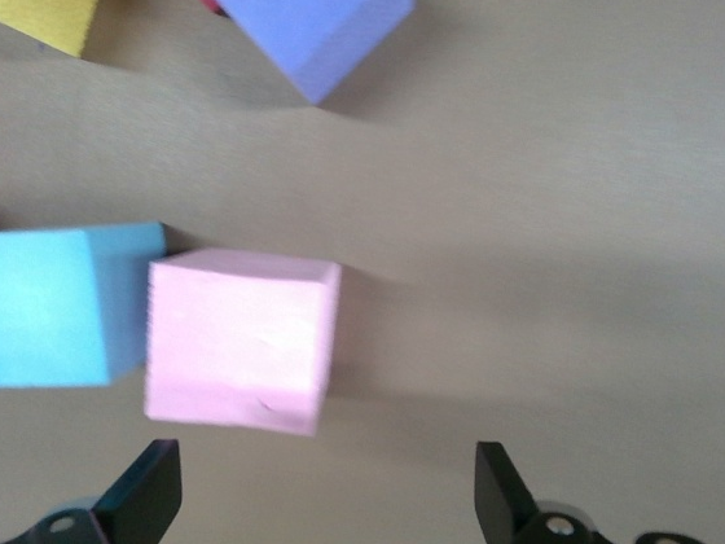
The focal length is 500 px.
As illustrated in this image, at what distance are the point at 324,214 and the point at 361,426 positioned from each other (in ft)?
0.349

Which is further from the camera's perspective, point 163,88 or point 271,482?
point 271,482

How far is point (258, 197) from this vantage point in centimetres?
23.4

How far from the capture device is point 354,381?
24.5 centimetres

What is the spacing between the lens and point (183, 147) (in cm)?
23.2

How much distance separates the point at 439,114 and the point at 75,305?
0.552 feet

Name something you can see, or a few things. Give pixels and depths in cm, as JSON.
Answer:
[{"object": "pink block", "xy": [241, 338], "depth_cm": 18.1}]

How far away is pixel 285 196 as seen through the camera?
23.3 centimetres

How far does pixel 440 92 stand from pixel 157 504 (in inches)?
7.54

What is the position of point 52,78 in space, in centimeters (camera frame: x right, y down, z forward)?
(-14.3, -8.9, 23.0)

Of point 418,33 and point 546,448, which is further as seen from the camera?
point 546,448

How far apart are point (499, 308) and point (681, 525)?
14.7 cm

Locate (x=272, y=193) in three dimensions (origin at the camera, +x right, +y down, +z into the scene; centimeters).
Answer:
(-4.2, -3.6, 23.3)

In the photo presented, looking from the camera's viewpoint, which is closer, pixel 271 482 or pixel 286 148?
pixel 286 148

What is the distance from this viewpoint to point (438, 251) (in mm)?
234

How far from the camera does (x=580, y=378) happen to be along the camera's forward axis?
240 mm

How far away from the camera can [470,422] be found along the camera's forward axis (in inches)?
9.69

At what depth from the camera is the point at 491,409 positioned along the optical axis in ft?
0.803
